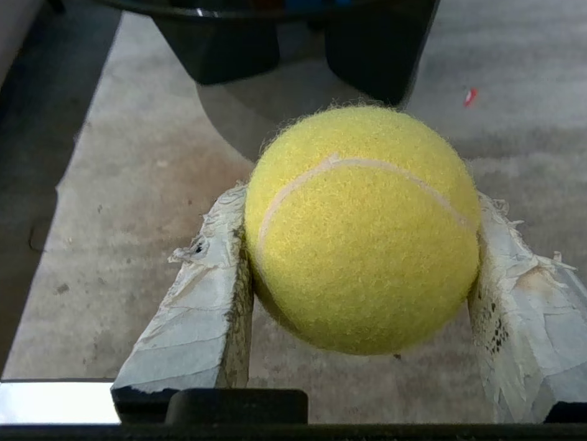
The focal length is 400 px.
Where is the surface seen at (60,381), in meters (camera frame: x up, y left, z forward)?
(-0.193, 0.279, 0.498)

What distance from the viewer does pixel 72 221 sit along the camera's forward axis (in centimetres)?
93.5

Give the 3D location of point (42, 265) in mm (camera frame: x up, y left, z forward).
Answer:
(-96, 528, 885)

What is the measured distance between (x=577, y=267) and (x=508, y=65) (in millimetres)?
580

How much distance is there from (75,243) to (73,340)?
8.52 inches

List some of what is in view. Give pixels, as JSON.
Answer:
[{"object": "fuzzy yellow-green tennis ball", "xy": [362, 228]}]

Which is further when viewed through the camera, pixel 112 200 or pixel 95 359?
pixel 112 200

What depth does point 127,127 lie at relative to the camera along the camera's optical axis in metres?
1.065

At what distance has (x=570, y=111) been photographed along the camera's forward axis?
91.9cm

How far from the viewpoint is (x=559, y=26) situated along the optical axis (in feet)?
3.547

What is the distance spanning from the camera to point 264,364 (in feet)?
2.340

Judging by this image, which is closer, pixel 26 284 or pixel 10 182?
pixel 26 284

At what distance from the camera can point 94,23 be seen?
4.353 feet

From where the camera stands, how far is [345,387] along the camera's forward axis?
676mm

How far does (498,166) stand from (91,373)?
0.908 metres

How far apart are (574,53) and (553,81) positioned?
0.432ft

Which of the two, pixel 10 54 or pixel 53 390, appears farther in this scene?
pixel 10 54

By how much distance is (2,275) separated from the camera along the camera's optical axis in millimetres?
885
